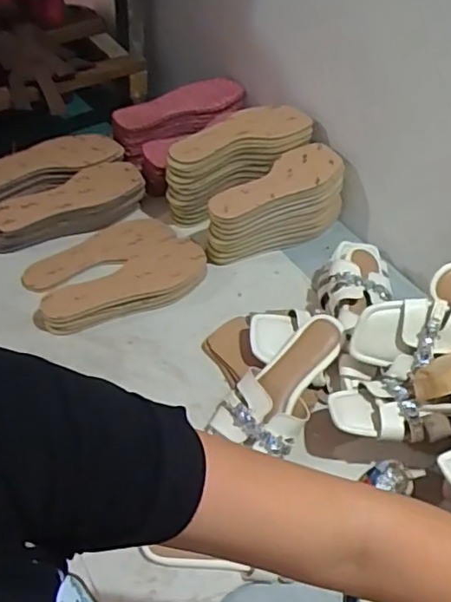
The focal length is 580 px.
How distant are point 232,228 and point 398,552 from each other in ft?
1.832

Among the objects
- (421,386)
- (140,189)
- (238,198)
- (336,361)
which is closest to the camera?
(421,386)

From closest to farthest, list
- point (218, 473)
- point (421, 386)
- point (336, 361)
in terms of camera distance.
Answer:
point (218, 473), point (421, 386), point (336, 361)

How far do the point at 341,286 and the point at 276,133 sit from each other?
0.262 m

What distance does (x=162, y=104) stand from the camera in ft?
3.178

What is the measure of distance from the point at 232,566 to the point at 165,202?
562 millimetres

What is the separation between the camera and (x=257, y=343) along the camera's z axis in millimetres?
734

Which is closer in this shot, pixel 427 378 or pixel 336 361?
pixel 427 378

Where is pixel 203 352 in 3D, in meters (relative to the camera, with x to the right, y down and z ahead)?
(-0.029, 0.069, 0.769)

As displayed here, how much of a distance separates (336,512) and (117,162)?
0.742 metres

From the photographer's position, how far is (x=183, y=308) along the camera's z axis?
0.804m

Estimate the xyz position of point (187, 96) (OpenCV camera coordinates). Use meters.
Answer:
(-0.065, -0.349, 1.000)

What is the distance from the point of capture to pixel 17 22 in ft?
3.327

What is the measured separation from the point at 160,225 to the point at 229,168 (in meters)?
0.135

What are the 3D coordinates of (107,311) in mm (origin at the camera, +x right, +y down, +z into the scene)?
(-156, 14, 759)

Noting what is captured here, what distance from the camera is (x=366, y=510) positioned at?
1.034 feet

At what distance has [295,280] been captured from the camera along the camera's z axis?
0.866 meters

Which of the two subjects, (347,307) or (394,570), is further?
(347,307)

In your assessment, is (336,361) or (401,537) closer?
(401,537)

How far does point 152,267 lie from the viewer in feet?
2.620

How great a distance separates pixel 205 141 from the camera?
0.829m

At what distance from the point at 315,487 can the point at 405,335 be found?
38.9cm

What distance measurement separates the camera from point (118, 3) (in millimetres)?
1145
